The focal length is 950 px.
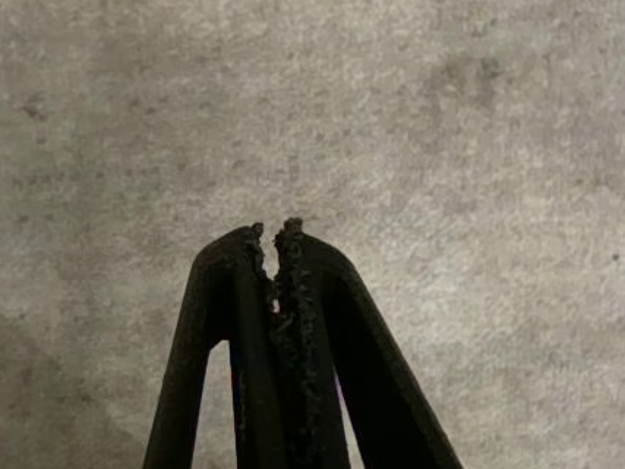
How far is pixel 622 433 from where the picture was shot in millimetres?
496

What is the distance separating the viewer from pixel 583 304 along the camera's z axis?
46.8 cm

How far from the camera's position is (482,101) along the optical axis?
0.429m

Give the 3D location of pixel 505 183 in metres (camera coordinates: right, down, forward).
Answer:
(0.085, -0.022, 0.443)

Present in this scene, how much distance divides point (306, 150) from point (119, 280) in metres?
0.103

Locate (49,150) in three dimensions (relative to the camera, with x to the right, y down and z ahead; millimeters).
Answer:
(-115, -38, 411)

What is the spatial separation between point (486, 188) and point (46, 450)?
244mm

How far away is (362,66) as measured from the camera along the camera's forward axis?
417mm

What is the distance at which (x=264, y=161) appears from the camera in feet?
1.394

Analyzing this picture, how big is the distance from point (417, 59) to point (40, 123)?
0.163 meters

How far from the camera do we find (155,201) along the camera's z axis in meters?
0.424

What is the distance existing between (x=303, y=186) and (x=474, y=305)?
10.1 cm

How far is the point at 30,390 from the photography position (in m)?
0.446

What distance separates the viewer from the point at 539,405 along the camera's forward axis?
1.588 ft

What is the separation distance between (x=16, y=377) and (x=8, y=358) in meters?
0.011

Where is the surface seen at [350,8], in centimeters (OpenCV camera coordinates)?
(1.5, -9.4, 40.9)

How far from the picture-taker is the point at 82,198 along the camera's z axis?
1.377ft
